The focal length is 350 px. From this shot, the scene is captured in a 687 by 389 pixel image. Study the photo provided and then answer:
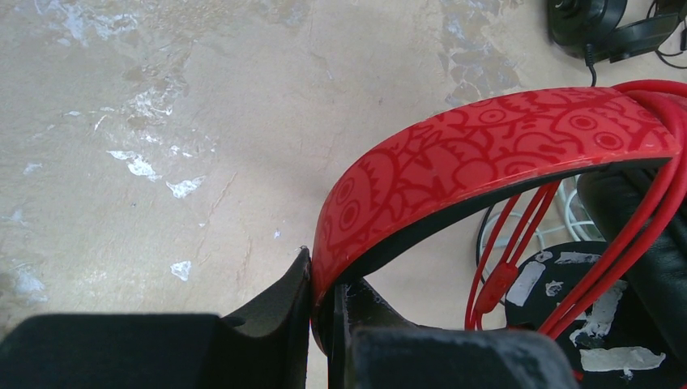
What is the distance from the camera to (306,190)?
0.319 metres

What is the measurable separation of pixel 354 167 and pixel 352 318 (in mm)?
48

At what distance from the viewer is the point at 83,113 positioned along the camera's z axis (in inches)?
10.55

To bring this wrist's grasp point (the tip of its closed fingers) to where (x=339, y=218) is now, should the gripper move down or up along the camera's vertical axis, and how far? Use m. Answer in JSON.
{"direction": "up", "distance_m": 0.019}

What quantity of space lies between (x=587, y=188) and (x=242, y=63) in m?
0.270

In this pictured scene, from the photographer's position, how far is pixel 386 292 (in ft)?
1.141

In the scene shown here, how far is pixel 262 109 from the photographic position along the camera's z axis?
303 millimetres

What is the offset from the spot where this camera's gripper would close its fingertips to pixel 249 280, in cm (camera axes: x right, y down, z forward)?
(-8.1, 5.0, 16.4)

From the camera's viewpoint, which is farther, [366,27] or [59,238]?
[366,27]

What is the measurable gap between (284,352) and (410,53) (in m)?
0.320

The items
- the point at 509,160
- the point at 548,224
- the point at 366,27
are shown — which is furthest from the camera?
the point at 548,224

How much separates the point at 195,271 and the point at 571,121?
0.973 ft

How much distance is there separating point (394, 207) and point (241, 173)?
0.240 meters

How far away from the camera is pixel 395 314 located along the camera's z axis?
85 mm

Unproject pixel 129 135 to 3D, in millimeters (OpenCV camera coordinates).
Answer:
(-177, -50, 278)

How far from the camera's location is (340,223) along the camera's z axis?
0.329ft

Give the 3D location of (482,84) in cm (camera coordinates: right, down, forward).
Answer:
(13.8, -11.7, 35.8)

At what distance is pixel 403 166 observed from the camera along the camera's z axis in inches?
3.65

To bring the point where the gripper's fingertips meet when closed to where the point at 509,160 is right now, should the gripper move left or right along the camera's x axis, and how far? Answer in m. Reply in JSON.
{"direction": "right", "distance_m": 0.045}

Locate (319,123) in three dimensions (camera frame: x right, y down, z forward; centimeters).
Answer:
(-2.7, -6.8, 31.7)

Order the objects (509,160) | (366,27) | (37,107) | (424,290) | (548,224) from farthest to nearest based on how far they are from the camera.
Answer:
(548,224)
(424,290)
(366,27)
(37,107)
(509,160)

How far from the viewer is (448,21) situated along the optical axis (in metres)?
0.343

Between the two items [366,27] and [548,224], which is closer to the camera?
[366,27]

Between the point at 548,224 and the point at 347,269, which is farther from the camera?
the point at 548,224

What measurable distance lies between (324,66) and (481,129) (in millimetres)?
254

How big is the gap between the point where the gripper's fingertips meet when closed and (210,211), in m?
0.188

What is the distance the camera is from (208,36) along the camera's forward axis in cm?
28.7
